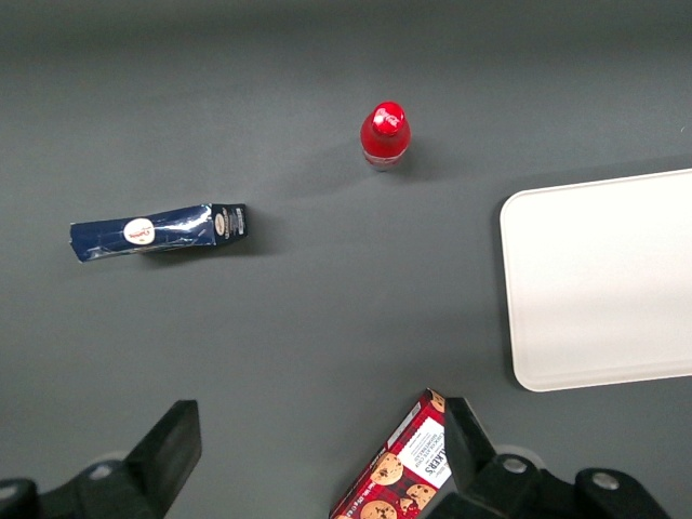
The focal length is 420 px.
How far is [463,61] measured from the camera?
0.519 metres

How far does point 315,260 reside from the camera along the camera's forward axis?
1.806 feet

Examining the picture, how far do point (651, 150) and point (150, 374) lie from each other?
0.709 m

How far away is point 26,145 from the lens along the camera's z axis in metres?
0.538

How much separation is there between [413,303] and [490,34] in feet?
1.147

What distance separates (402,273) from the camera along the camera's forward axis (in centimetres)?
54.4

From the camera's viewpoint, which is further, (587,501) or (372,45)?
(372,45)

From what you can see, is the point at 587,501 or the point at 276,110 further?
the point at 276,110

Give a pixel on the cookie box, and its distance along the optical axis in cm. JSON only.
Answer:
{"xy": [157, 233], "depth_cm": 42.4}

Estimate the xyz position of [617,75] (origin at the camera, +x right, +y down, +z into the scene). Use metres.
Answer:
(0.334, -0.236, 0.518)

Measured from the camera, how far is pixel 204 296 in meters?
0.557

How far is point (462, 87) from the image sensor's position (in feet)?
1.714

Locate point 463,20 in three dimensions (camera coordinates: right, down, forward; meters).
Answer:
(0.141, -0.303, 0.515)

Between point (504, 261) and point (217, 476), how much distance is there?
496mm

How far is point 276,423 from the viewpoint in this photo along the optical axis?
57.8 centimetres

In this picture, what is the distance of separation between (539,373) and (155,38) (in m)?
0.655

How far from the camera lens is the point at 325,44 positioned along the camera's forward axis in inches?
20.48
